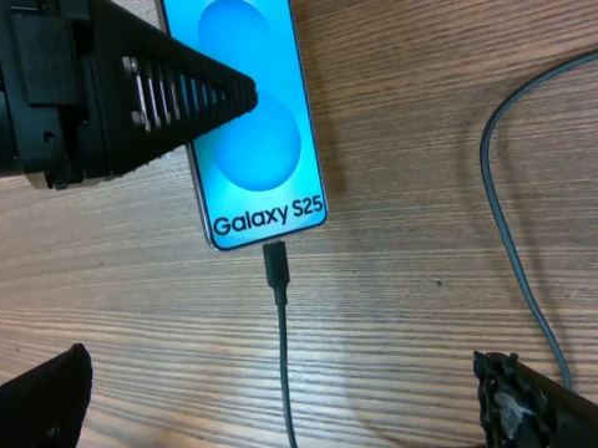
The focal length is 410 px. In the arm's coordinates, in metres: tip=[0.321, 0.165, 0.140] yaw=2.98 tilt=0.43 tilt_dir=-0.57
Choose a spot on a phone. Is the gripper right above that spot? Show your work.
Phone: pixel (258, 179)
Where the gripper would land: (390, 221)
Offset right in the image ≈ -0.059 m
Offset up in the image ≈ 0.026 m
Image right, in the arm's axes = (cos(yaw), sin(yaw)) = (cos(2.98), sin(2.98)) = (-0.987, 0.161)
Image up, in the arm's axes = (-sin(yaw), cos(yaw)) = (-0.161, -0.987)
Move = offset right × image right + offset up × image up = -0.059 × (-0.987, 0.161) + 0.026 × (-0.161, -0.987) = (0.054, -0.035) m
Goal = tip + move = (0.321, 0.165) + (0.054, -0.035) = (0.375, 0.130) m
Length of the move = √(0.054² + (-0.035)²) = 0.064 m
Lined up (within 0.02 m)? 0.064 ≥ 0.02, so no
